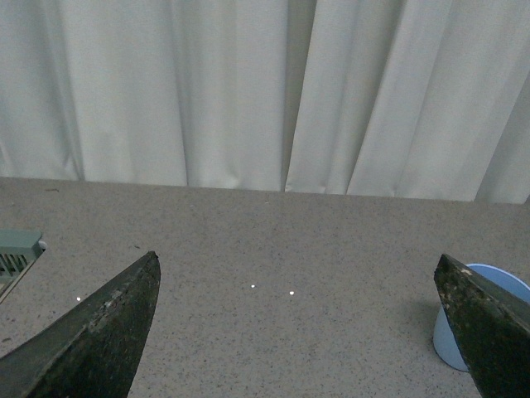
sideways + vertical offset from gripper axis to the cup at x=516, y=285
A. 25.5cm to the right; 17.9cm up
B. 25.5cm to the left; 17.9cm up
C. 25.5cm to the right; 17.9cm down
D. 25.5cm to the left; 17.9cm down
C
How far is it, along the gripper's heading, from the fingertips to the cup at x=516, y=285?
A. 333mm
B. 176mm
B
